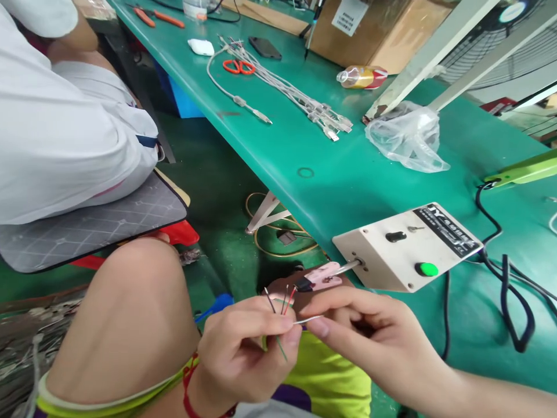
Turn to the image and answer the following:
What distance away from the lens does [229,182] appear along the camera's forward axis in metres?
1.159

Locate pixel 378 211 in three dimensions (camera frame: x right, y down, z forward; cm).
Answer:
(17.2, 0.7, 31.7)

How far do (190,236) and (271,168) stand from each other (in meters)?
0.806

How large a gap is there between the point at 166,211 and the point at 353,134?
0.540 m

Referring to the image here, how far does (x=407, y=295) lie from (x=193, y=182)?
3.951 feet

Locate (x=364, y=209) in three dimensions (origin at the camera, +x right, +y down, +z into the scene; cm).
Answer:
(14.6, 0.2, 31.1)

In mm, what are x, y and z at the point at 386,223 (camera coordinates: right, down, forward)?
(128, 23, 219)

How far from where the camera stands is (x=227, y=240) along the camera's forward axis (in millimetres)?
1003

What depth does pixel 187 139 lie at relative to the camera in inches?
46.74

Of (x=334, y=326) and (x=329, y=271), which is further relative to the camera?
(x=329, y=271)

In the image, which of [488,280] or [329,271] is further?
[488,280]

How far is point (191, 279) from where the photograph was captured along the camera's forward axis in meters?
0.888

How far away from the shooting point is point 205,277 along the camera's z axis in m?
0.890

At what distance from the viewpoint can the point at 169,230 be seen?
78.4 cm

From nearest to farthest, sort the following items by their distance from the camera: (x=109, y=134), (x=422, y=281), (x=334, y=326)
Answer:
(x=334, y=326) < (x=422, y=281) < (x=109, y=134)

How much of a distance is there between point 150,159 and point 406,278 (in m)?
0.575

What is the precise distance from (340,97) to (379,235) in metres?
0.672

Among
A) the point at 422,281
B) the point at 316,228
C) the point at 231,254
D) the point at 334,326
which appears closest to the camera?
the point at 334,326

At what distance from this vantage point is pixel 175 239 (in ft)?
2.746

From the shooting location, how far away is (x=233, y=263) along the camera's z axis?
3.059 ft

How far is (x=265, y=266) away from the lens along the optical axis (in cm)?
99.7

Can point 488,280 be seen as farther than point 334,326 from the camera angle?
Yes

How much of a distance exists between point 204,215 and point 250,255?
1.397ft
